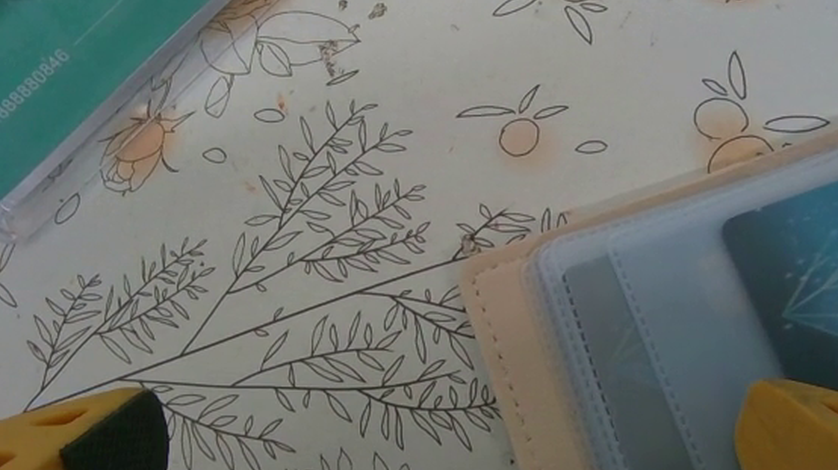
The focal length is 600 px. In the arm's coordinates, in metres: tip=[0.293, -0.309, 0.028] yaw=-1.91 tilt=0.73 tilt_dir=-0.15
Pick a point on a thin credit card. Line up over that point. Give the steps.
Thin credit card: pixel (832, 257)
Where the gripper would land: (470, 405)
Error right in the picture: about 0.065 m
Error up in the picture: about 0.024 m
Picture right, in the arm's axes = (cos(yaw), sin(yaw)) = (cos(-1.91), sin(-1.91)) = (-0.333, -0.943)
Picture up, in the arm's axes = (-sin(yaw), cos(yaw)) = (0.943, -0.333)
Move = error right * picture right + error up * picture up = 0.065 * (-0.333, -0.943) + 0.024 * (0.943, -0.333) = (0.001, -0.069) m
Target = tip + move = (0.293, -0.309) + (0.001, -0.069) = (0.294, -0.378) m
Distance to move = sqrt(0.001^2 + (-0.069)^2) = 0.069 m
Lined up already (within 0.02 m)? 0.069 >= 0.02, so no
